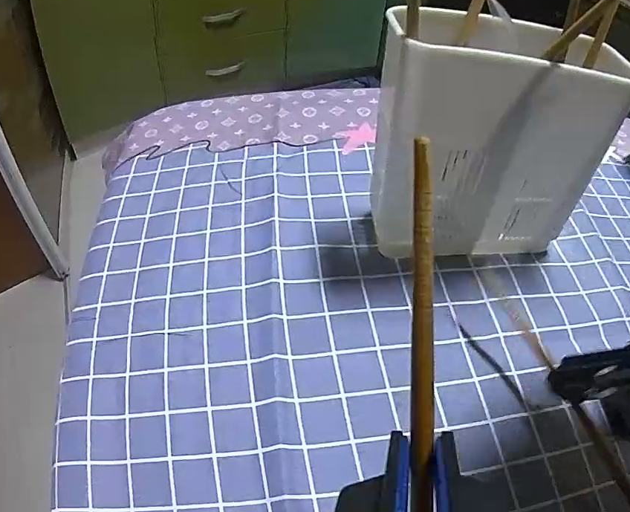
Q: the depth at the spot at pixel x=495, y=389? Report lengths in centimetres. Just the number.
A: 24.6
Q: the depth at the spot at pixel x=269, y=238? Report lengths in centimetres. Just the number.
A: 32.9
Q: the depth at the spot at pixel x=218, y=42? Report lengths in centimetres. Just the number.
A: 154.5
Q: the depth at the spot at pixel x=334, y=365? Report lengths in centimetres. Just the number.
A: 26.2
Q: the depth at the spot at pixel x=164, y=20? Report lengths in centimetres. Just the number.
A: 139.1
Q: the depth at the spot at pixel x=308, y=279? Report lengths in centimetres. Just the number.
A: 30.4
